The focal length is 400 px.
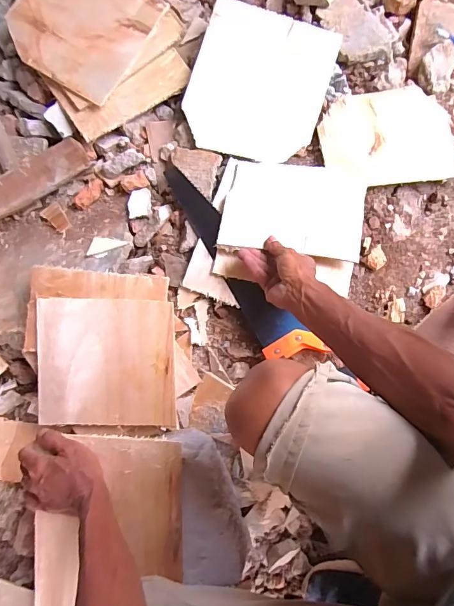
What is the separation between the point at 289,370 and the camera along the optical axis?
1.305 feet

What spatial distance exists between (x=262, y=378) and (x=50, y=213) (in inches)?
21.00

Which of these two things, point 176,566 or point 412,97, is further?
point 412,97

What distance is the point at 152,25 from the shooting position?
2.262 ft

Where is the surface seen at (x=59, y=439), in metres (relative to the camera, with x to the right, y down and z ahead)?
(-0.227, 0.187, 0.552)

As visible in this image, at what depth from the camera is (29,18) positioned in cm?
69.4

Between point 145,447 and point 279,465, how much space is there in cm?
24.0

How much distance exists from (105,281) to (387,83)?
564mm

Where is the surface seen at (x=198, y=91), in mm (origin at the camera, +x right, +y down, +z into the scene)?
(-45, -345, 670)

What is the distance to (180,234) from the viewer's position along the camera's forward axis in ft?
2.256

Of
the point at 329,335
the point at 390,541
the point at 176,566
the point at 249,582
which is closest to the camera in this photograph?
the point at 390,541

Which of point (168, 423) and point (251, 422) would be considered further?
point (168, 423)

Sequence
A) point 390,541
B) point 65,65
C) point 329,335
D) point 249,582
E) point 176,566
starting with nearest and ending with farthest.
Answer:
point 390,541
point 329,335
point 176,566
point 249,582
point 65,65

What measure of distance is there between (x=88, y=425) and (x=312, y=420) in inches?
16.48

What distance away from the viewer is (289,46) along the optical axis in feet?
2.202

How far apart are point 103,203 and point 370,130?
0.463 m

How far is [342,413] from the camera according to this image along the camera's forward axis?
0.363 m

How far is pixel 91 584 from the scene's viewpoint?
0.401 m

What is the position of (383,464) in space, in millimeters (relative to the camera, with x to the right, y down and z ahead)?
(141, 146, 347)

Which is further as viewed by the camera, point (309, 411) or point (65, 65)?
point (65, 65)

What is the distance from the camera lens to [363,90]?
2.221 feet

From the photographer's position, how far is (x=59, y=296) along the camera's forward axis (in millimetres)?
632

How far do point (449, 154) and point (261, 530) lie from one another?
67.7cm
